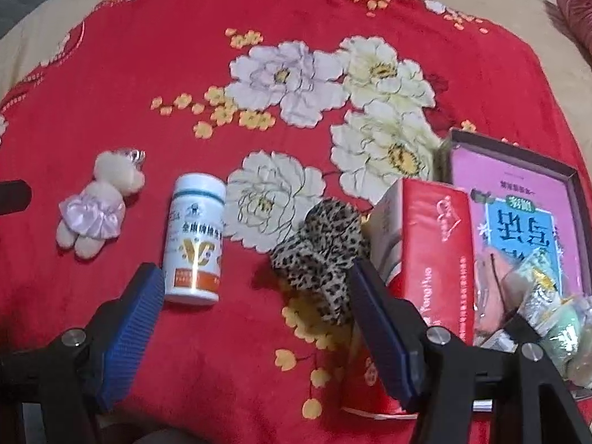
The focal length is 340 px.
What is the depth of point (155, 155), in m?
0.36
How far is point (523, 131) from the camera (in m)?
0.40
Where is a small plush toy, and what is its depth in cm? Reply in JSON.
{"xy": [92, 214], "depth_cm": 28.1}
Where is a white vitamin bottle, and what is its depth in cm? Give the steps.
Position in the image: (192, 262)
Edges: (166, 236), (223, 241)
Apparent span = sqrt((223 - 166)**2 + (241 - 236)**2) = 57 px
True span ~ 4.8 cm
Depth = focal length * true span / apparent span = 340 * 4.8 / 57 = 28.6 cm
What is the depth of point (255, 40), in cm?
48.6
